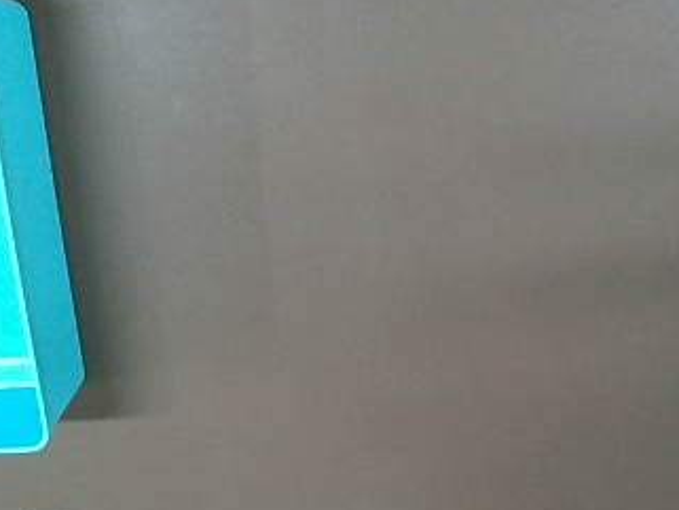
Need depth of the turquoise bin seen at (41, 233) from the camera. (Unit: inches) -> Maybe 24.1 in.
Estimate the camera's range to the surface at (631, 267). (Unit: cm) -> About 62.5 cm.
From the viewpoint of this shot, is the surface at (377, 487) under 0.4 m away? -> no
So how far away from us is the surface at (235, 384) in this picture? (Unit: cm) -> That's 66.7 cm.
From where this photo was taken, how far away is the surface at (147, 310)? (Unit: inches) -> About 25.9 in.
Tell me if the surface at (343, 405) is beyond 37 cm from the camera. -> yes
